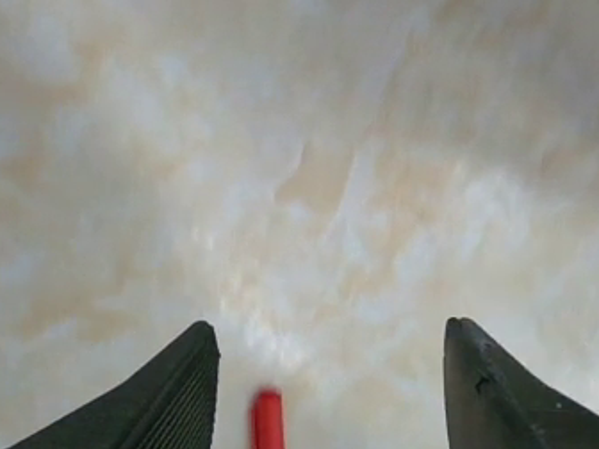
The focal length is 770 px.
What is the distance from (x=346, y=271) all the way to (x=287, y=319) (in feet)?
0.116

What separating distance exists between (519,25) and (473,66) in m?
0.032

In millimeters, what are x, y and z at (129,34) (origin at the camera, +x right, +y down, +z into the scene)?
(-70, -78, 323)

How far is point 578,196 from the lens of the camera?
39.1cm

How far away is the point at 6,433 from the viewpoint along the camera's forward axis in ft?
1.067

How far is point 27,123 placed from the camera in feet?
1.036

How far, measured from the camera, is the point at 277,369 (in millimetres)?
355

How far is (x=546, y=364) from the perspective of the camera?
1.300 ft

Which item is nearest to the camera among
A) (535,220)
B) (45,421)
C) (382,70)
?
(45,421)

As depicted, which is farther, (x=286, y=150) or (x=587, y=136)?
(x=587, y=136)

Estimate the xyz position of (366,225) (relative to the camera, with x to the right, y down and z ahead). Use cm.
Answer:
(3.2, 0.0, 36.1)

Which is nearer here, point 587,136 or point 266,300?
point 266,300

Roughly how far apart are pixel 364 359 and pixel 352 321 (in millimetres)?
20

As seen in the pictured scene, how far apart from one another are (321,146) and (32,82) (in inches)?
4.90

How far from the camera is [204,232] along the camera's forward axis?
0.340 metres

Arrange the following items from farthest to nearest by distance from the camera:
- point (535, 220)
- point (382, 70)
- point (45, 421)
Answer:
point (535, 220), point (382, 70), point (45, 421)

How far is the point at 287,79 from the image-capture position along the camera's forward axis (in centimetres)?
34.3

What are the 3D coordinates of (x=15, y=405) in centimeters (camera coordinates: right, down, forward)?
(-11.8, 7.6, 32.5)

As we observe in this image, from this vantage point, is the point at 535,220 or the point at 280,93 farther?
the point at 535,220

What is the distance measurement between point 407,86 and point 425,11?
36mm

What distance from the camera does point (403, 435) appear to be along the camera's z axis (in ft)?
1.236

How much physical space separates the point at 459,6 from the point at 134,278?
0.195 meters

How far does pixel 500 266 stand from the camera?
0.382 m
